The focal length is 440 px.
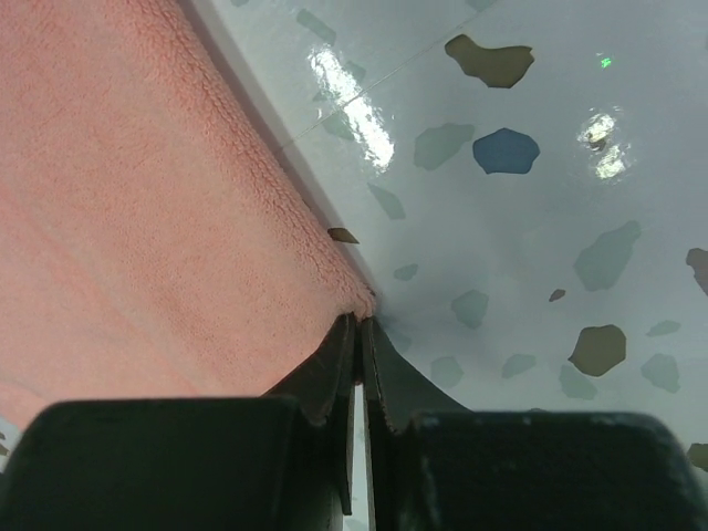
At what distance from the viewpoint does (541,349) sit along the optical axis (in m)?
0.14

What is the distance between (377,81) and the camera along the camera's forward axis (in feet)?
0.35

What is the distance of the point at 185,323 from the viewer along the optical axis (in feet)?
0.54

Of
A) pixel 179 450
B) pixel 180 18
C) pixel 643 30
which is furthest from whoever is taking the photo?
pixel 180 18

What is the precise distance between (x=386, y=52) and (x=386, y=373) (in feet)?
0.24

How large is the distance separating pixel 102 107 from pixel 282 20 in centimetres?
6.3

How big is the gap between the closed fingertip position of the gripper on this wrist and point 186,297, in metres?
0.06

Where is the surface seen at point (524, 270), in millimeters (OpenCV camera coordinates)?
(47, -1, 126)

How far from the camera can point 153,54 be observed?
11.4cm

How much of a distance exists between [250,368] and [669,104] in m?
0.15

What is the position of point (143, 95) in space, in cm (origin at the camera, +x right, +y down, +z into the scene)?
(-6.2, -5.0, 12.1)

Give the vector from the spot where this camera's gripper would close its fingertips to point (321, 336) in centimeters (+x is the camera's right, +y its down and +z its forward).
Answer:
(-1.3, 0.5, 0.4)

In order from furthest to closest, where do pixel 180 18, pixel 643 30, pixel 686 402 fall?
pixel 686 402, pixel 180 18, pixel 643 30

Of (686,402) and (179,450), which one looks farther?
(686,402)

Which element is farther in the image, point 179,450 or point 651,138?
point 651,138

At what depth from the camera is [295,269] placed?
140mm

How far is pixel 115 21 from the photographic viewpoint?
0.366 ft

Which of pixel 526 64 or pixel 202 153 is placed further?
pixel 202 153

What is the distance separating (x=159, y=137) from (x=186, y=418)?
116 millimetres

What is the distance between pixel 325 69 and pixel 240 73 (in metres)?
0.02

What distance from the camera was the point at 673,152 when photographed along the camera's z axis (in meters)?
0.10

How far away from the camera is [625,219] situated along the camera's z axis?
4.36 inches

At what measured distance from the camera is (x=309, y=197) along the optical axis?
130 millimetres

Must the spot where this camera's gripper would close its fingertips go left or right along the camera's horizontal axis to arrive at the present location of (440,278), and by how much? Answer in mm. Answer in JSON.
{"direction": "right", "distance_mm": 25}

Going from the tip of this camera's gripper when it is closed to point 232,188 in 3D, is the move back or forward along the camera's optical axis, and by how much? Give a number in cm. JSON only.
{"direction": "back", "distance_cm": 2.0}

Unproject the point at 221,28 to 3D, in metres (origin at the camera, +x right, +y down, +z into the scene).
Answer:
(-0.036, -0.061, 0.109)

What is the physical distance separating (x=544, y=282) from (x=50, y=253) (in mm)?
176
